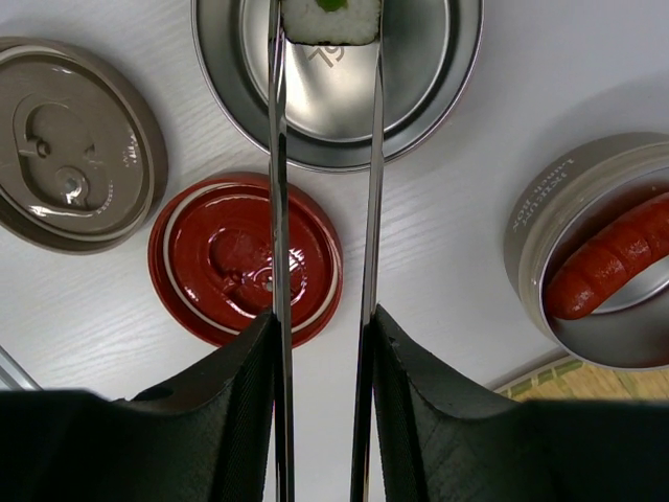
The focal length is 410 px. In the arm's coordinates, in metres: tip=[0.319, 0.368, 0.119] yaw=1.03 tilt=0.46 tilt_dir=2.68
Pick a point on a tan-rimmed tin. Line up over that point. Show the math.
Tan-rimmed tin: pixel (533, 225)
Going straight down, the gripper lands at: (333, 222)
Error right in the image ≈ 0.099 m
Error up in the image ≈ 0.013 m
Image right, in the arm's axes = (cos(yaw), sin(yaw)) = (cos(1.03), sin(1.03)) = (0.515, 0.857)
Image up, in the arm's axes = (-sin(yaw), cos(yaw)) = (-0.857, 0.515)
Move = error right × image right + error up × image up = 0.099 × (0.515, 0.857) + 0.013 × (-0.857, 0.515) = (0.040, 0.092) m
New position = tip + move = (0.319, 0.368) + (0.040, 0.092) = (0.359, 0.460) m
Length of the move = √(0.040² + 0.092²) = 0.100 m
Already lined up (within 0.02 m)? 0.100 ≥ 0.02, so no
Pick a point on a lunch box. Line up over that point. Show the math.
Lunch box: pixel (443, 94)
Going straight down, the gripper lands at: (333, 222)
Error right in the image ≈ 0.047 m
Error up in the image ≈ 0.071 m
Image right, in the arm's axes = (cos(yaw), sin(yaw)) = (cos(1.03), sin(1.03)) = (0.515, 0.857)
Image up, in the arm's axes = (-sin(yaw), cos(yaw)) = (-0.857, 0.515)
Move = error right × image right + error up × image up = 0.047 × (0.515, 0.857) + 0.071 × (-0.857, 0.515) = (-0.037, 0.077) m
New position = tip + move = (0.319, 0.368) + (-0.037, 0.077) = (0.282, 0.445) m
Length of the move = √((-0.037)² + 0.077²) = 0.085 m
Already lined up (within 0.02 m)? 0.085 ≥ 0.02, so no
